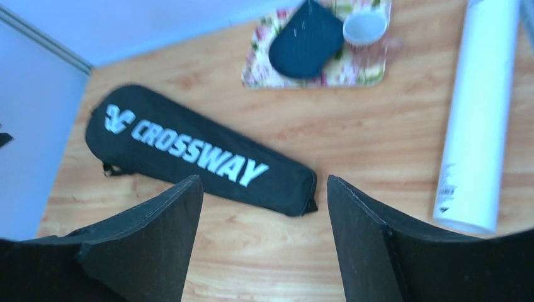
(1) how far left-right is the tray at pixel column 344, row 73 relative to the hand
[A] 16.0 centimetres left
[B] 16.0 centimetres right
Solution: [B]
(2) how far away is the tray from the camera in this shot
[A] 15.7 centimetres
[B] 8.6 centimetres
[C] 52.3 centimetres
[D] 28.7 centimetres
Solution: [C]
